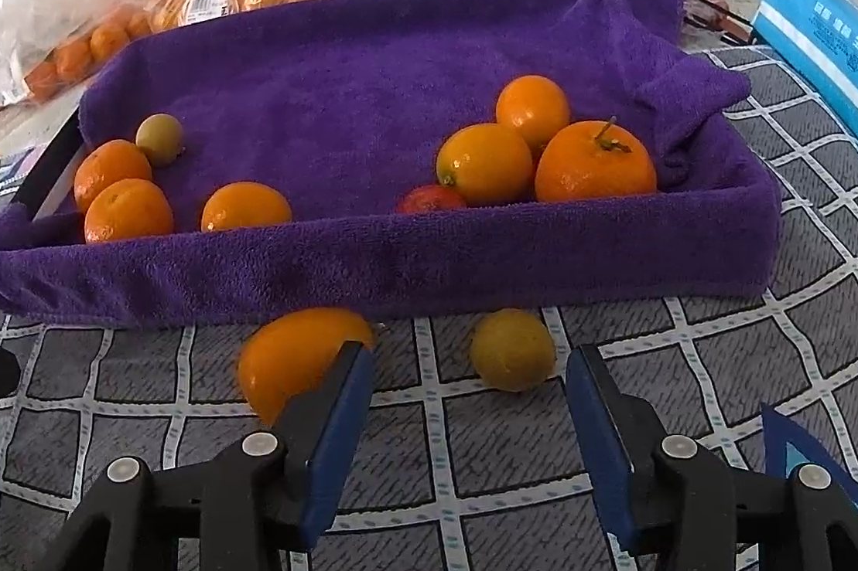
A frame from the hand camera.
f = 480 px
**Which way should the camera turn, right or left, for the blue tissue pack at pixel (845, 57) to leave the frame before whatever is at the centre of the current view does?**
left

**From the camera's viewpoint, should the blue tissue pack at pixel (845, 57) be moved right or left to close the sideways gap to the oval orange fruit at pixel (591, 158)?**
left

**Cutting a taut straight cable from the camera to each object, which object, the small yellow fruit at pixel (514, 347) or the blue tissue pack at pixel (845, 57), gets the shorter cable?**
the small yellow fruit

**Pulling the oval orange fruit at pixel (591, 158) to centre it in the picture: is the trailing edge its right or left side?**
right

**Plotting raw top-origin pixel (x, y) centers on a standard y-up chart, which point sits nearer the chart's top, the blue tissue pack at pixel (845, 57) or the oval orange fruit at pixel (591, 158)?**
the oval orange fruit

